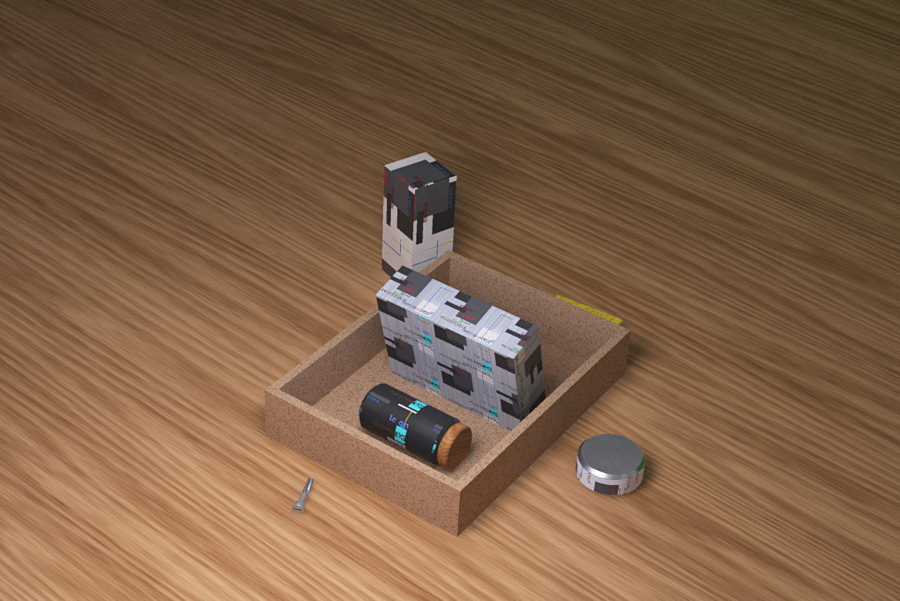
Q: Compute the depth of the can at <609, 464> in camera coordinates. In feet, please. Round it.
A: Looks like 7 ft.
Q: Looking from the camera, how much further away is pixel <763, 1> than pixel <494, 519> in feet? Round it.
A: My estimate is 4 ft.
Q: Tell me the distance from the camera to the bolt at <299, 503>. In feet, please. Round it.
A: Estimated at 6 ft.
Q: What is the depth value of the box at <417, 212> in feet? Round it.
A: The depth is 7 ft.
Q: From the camera's point of view, which is nearer: pixel <534, 220> or pixel <321, 350>?
A: Pixel <321, 350>, by the look of it.
